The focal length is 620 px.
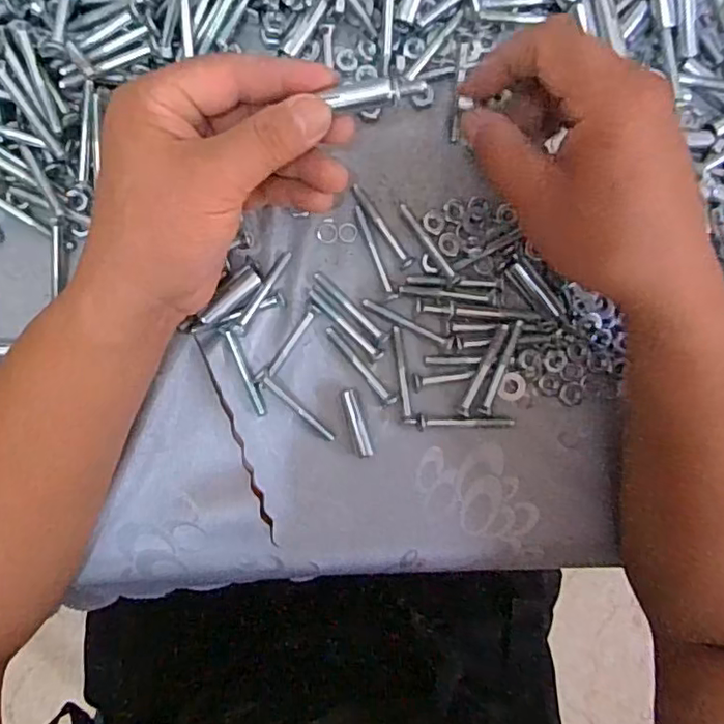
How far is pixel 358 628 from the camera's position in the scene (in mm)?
539

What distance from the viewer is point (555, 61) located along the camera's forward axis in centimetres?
26.4

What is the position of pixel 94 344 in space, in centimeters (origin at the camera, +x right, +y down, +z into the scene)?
(-11.5, -0.7, 26.3)

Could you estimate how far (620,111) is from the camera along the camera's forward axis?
256 millimetres

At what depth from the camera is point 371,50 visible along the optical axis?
35.8cm

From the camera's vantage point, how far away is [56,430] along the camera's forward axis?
271 mm

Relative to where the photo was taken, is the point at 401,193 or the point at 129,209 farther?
the point at 401,193

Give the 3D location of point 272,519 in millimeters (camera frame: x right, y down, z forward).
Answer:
(-51, 90, 349)

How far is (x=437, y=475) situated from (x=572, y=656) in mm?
362

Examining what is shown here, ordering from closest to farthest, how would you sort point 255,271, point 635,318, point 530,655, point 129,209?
point 129,209 < point 635,318 < point 255,271 < point 530,655

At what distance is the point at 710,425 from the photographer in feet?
0.98

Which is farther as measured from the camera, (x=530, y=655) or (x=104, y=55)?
(x=530, y=655)

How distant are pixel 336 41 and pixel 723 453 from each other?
29.6 centimetres

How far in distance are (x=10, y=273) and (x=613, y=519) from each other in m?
0.37

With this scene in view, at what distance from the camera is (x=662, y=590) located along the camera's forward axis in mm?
343

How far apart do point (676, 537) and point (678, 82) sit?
255 mm

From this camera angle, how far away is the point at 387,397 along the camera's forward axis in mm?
352

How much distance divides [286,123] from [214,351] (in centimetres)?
13.7

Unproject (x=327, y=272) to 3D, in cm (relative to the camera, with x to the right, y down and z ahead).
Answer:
(-2.0, -5.1, 35.7)

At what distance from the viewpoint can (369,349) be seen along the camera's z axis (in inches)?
13.90

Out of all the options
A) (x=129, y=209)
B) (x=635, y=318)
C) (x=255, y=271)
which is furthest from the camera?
(x=255, y=271)

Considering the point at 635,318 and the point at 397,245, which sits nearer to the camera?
the point at 635,318

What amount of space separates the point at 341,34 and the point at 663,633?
0.38 m
